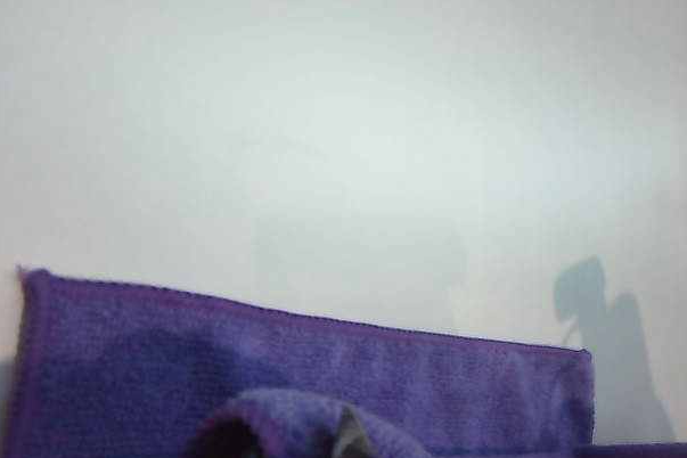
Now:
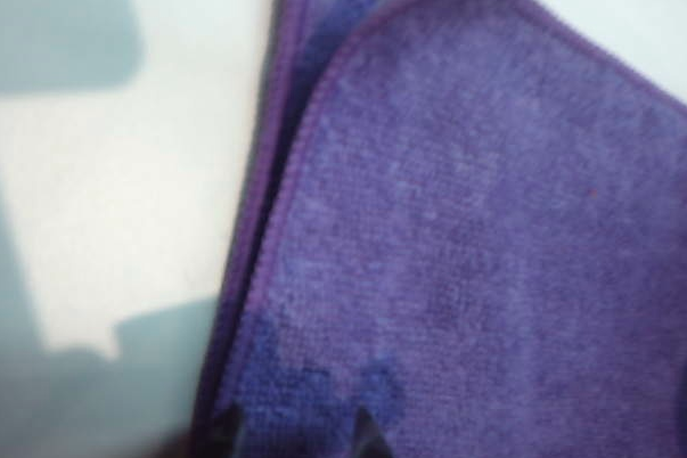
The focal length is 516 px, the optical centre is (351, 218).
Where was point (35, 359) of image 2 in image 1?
out of view
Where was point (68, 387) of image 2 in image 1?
out of view
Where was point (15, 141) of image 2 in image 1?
out of view
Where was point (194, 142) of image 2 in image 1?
out of view
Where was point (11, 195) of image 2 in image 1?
out of view
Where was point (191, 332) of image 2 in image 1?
out of view
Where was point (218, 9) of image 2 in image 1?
out of view
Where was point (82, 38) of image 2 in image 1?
out of view
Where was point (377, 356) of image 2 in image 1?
out of view
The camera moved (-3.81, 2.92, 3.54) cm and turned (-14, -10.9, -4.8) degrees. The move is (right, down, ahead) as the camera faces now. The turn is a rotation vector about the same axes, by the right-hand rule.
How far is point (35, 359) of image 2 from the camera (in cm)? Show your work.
Same point in image 1: out of view, so can't triangulate
Estimated depth ≈ 9.1 cm
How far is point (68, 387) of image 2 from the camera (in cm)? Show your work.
Same point in image 1: out of view, so can't triangulate
Estimated depth ≈ 9.5 cm
